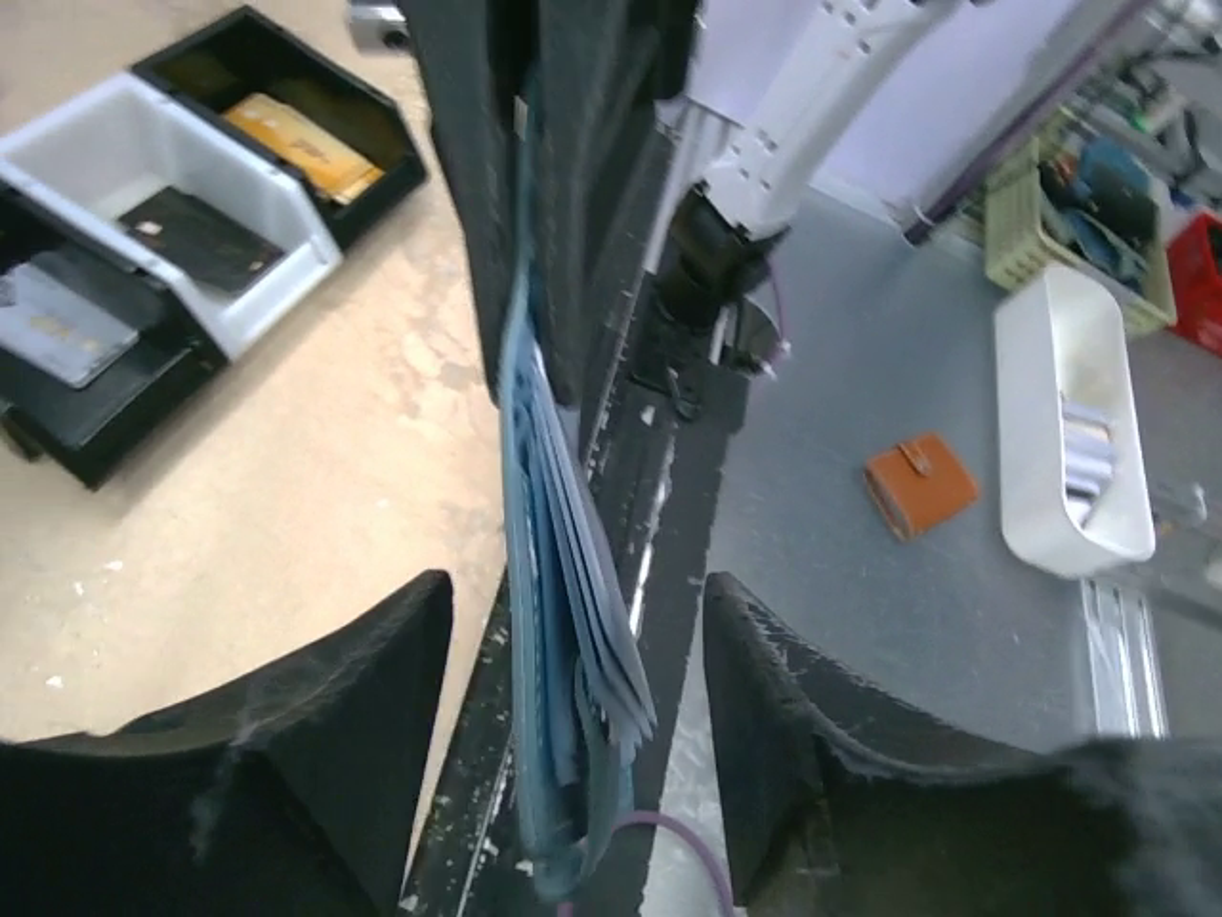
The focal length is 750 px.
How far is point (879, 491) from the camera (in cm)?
67.0
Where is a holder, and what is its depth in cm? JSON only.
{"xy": [550, 516], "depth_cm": 12.4}
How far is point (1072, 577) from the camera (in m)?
0.72
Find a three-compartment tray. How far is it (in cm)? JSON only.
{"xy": [230, 316], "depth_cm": 50.4}
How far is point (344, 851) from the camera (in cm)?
8.8
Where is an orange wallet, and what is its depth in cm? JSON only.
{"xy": [921, 484], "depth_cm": 67.9}
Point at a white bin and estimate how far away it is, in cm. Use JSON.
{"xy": [1074, 411], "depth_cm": 74.6}
